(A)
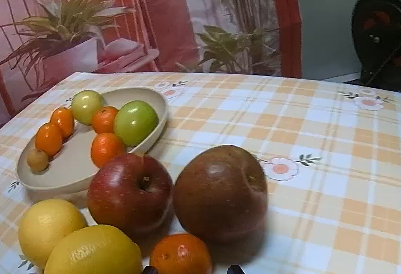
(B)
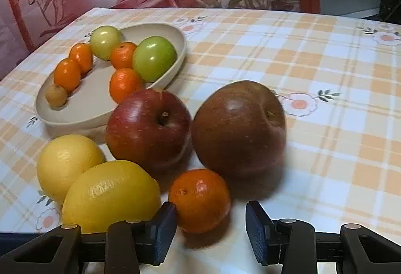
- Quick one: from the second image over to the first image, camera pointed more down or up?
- up
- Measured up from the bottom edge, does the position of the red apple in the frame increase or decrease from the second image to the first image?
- decrease
